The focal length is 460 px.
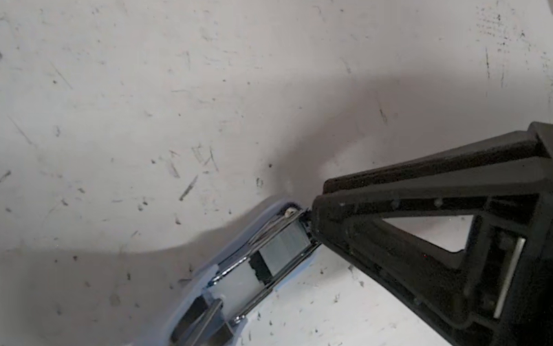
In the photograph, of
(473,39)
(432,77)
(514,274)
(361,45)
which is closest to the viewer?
(514,274)

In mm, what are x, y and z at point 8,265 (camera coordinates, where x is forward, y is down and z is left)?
(136, 26, 76)

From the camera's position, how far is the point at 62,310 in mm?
141

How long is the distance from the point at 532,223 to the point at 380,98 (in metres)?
0.130

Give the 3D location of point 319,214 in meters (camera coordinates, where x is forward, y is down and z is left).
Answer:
(0.170, 0.015, -0.016)

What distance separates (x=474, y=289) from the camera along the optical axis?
147 mm

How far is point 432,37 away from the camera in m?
0.291

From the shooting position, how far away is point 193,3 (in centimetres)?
19.2

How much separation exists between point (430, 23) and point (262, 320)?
0.667 ft

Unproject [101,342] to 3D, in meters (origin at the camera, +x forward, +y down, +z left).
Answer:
(0.145, 0.051, 0.055)

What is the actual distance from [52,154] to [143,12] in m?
0.059

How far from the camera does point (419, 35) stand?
283 millimetres

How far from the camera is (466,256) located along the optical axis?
15.2 cm

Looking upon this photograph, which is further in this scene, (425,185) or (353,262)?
(353,262)

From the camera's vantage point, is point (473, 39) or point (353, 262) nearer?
point (353, 262)

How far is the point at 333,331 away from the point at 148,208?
0.096 m

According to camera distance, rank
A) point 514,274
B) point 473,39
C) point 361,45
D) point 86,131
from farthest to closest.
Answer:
1. point 473,39
2. point 361,45
3. point 86,131
4. point 514,274

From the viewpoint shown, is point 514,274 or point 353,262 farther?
point 353,262

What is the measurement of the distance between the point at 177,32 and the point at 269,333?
0.369ft

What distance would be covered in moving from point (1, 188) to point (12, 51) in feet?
0.126

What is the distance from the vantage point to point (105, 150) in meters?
0.159

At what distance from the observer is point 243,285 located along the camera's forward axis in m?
0.168

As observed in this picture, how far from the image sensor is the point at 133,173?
0.534 feet
